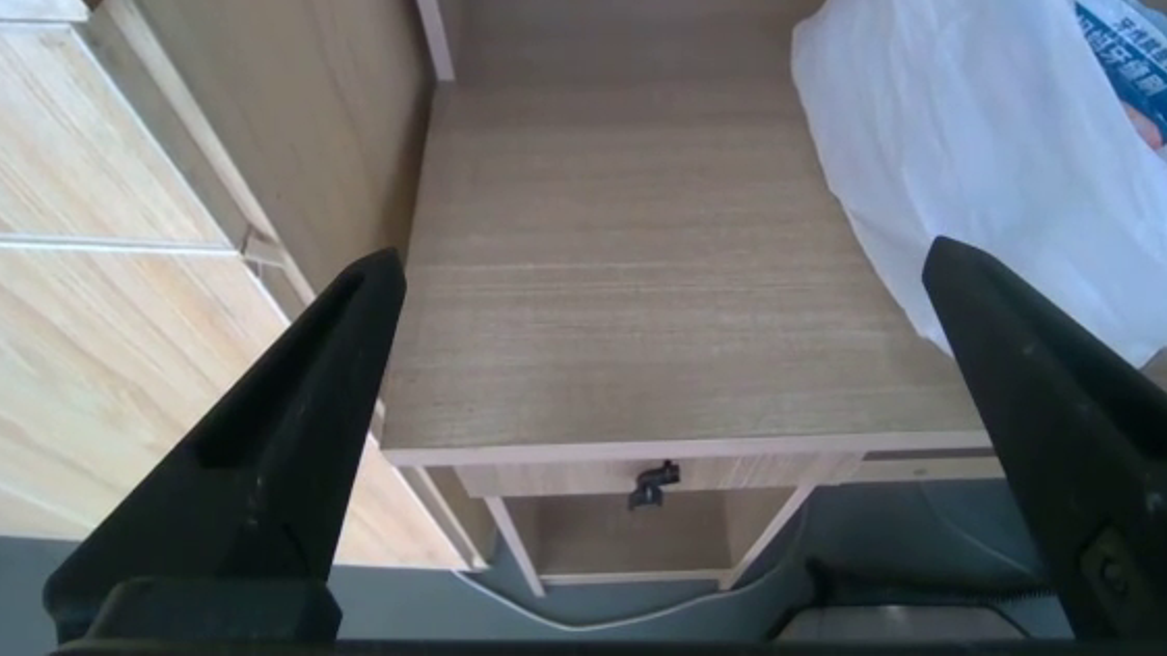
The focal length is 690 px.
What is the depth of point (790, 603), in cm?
97.8
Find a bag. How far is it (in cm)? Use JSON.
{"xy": [983, 148], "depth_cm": 36.7}
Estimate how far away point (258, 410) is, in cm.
8.9
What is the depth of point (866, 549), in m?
1.014
